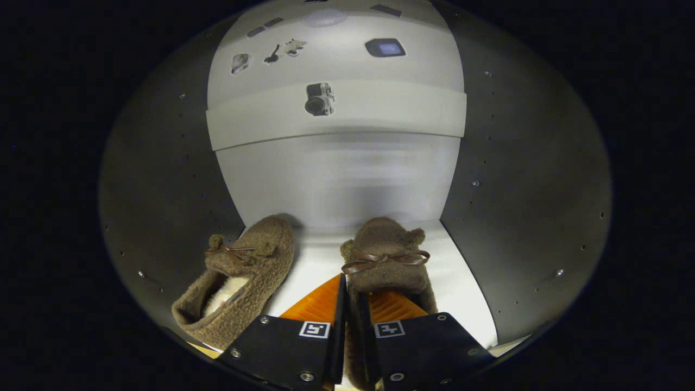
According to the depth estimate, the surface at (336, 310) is 3 in from the camera.
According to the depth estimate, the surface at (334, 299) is 4 in from the camera.
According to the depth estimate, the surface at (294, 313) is 3 in from the camera.
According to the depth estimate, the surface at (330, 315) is 3 in from the camera.
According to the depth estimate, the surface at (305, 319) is 3 in from the camera.
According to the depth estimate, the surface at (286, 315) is 3 in from the camera.
